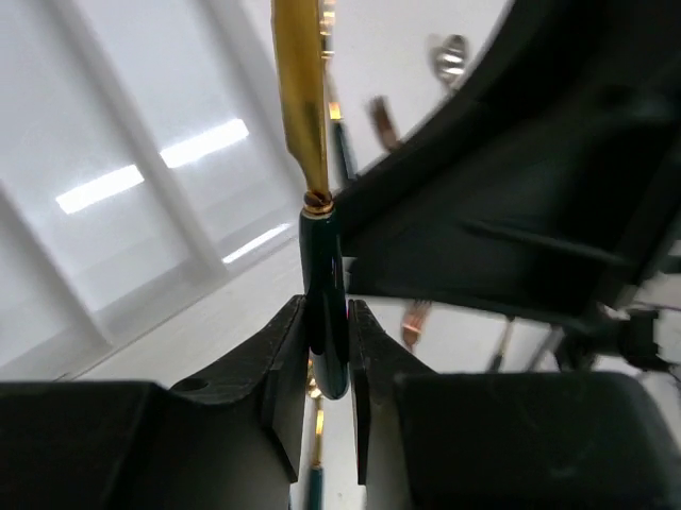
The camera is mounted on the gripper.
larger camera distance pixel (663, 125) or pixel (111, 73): pixel (111, 73)
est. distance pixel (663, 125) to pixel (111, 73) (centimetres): 29.2
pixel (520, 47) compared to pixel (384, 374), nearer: pixel (384, 374)
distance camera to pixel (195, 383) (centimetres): 7.4
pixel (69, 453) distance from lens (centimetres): 3.1
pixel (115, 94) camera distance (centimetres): 26.4
